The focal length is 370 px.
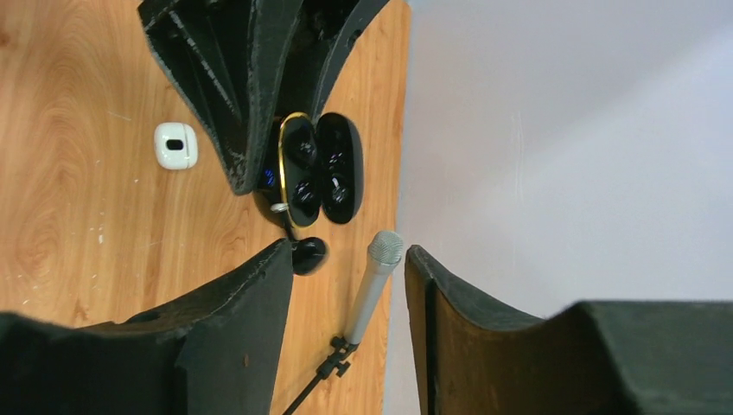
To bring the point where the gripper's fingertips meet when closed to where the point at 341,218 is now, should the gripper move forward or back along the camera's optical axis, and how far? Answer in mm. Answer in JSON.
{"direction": "forward", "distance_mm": 28}

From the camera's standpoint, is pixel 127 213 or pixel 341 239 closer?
pixel 127 213

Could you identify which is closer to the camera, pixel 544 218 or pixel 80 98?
pixel 80 98

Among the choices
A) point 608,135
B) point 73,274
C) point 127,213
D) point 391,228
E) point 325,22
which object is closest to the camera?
point 325,22

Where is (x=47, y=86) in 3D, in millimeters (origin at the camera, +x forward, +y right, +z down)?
(353, -304, -114)

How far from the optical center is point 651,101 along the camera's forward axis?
0.488 meters

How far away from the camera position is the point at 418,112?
2.452ft

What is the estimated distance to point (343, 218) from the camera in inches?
6.98

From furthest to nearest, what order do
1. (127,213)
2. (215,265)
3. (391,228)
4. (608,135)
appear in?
1. (391,228)
2. (608,135)
3. (215,265)
4. (127,213)

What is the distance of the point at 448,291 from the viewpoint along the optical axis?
0.092m

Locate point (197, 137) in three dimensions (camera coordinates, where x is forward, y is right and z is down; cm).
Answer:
(45.9, -20.5, -8.4)

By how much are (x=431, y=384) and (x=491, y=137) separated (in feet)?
1.970

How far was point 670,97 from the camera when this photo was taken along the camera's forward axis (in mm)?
474

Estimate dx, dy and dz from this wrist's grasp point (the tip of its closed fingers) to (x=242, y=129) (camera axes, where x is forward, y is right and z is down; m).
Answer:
(0.009, -0.046, -0.051)

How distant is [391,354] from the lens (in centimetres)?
71.8

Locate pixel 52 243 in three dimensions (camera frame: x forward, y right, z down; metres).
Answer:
(0.356, -0.301, 0.037)

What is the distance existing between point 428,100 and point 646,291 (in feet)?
1.556

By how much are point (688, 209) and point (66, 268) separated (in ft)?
2.301

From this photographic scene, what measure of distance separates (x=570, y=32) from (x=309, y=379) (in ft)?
2.219

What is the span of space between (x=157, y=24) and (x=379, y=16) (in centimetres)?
64.4

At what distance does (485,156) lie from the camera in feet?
2.090

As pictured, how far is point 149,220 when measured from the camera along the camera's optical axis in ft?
1.371

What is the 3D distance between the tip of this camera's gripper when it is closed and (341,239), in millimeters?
491

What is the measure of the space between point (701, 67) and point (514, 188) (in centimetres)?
26.6

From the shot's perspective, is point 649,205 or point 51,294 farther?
point 649,205

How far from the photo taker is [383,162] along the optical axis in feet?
2.357

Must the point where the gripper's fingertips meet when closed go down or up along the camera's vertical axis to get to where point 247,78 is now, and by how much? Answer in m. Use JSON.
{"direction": "up", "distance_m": 0.069}
